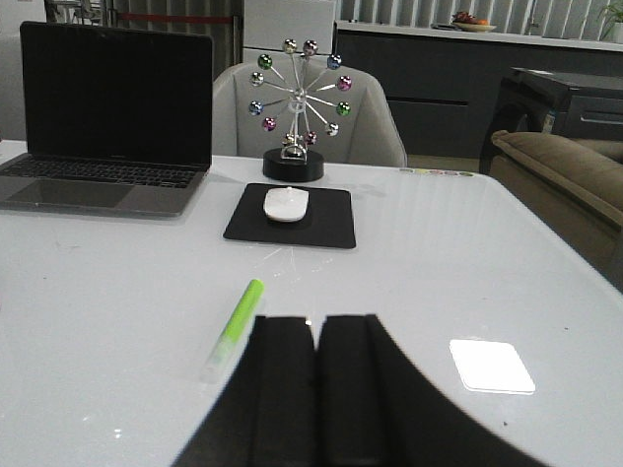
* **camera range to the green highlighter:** 17 inches.
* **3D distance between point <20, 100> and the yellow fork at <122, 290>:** Not in the image.
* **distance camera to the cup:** Cup not found.
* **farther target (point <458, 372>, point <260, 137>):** Point <260, 137>.
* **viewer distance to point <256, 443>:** 3 inches.
